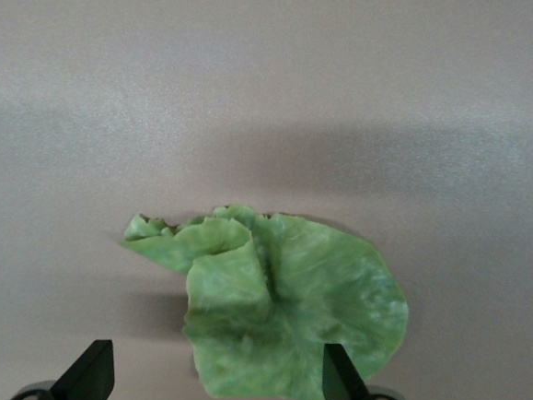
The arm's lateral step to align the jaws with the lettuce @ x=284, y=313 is 3.3 centimeters to the right.
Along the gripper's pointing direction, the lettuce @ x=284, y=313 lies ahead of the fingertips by 1.9 centimeters.
